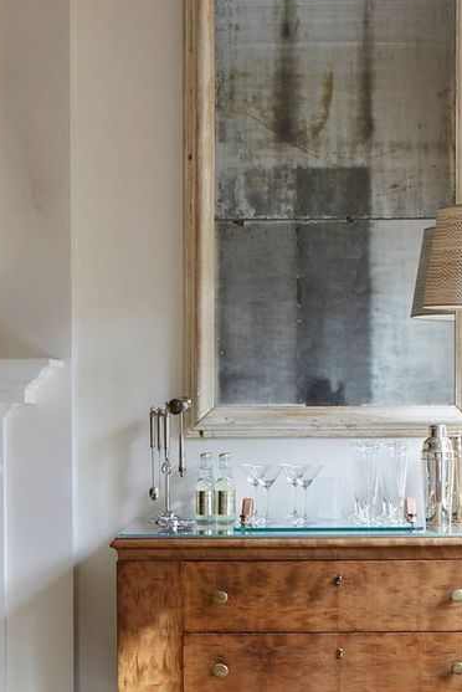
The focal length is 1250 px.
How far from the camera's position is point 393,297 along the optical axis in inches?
145

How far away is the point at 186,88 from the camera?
147 inches

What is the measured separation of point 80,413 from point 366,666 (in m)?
1.15

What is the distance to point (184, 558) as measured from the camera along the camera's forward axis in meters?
3.27

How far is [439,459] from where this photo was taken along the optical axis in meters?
3.41

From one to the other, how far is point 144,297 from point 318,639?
1.15 meters

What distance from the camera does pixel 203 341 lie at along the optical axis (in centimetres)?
370

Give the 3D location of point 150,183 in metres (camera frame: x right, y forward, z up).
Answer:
(-0.24, 3.75, 0.49)

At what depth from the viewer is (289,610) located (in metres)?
3.23

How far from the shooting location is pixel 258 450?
3.71m

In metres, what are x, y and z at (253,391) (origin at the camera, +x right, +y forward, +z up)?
(0.07, 3.70, -0.14)

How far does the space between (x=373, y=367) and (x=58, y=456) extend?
0.96m

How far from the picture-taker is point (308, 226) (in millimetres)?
3707

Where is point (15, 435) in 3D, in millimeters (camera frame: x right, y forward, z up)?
(-625, 3657, -260)

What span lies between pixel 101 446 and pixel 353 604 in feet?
3.12

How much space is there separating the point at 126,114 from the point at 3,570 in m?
1.39

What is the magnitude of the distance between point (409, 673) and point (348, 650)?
17cm

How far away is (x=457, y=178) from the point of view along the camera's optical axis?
367cm
